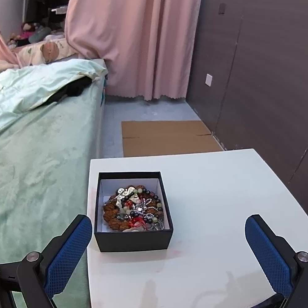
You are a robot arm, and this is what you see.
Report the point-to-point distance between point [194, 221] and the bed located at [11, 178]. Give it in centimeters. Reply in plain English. Roughly 40.3 cm in a straight line.
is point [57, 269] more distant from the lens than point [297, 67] no
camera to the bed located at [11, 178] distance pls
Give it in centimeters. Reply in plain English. Roughly 34.4 cm.
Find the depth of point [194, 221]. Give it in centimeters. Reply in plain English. 31.0 cm, roughly.
